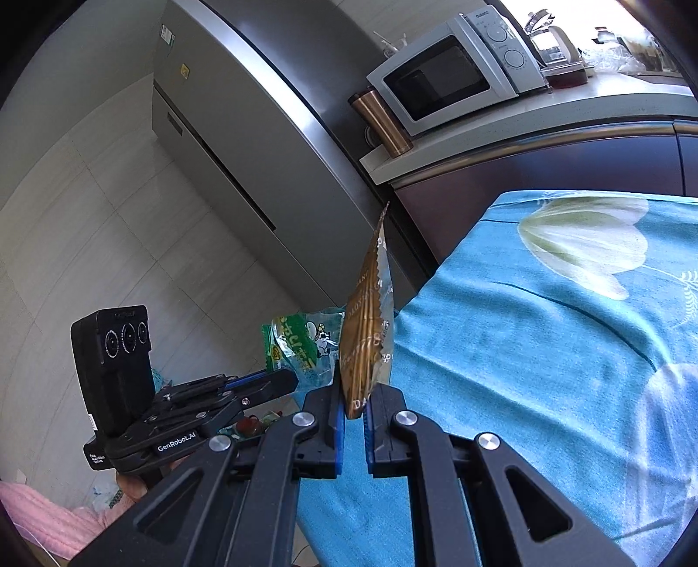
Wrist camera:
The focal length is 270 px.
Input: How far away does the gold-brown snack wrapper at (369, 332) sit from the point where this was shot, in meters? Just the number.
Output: 0.091
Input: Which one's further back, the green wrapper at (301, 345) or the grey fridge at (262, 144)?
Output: grey fridge
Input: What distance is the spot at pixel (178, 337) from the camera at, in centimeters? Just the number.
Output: 119.4
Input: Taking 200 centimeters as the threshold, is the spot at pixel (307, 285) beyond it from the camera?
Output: No
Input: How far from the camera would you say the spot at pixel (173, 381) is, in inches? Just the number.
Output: 46.0
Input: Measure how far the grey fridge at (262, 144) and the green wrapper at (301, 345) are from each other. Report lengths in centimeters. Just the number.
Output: 71.3
